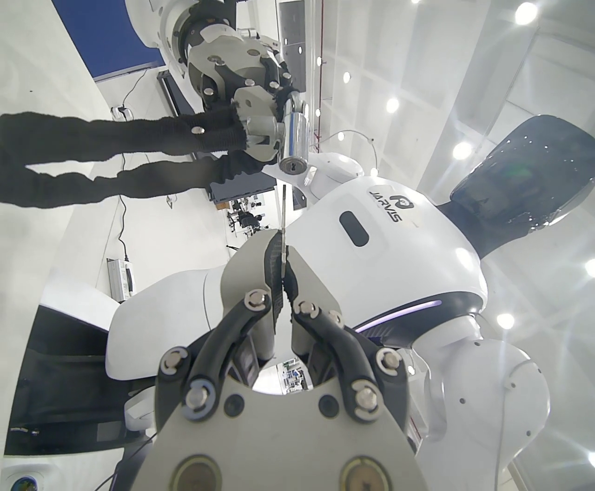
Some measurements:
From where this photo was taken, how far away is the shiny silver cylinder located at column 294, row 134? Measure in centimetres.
12.7 cm
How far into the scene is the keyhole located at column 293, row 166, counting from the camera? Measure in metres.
0.126 m
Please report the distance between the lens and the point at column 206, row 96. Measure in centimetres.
17.5 cm
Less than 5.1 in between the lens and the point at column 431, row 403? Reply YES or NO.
NO
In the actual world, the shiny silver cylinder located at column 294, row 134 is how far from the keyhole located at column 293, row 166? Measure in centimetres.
1.9 cm
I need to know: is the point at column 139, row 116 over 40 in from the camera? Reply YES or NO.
YES
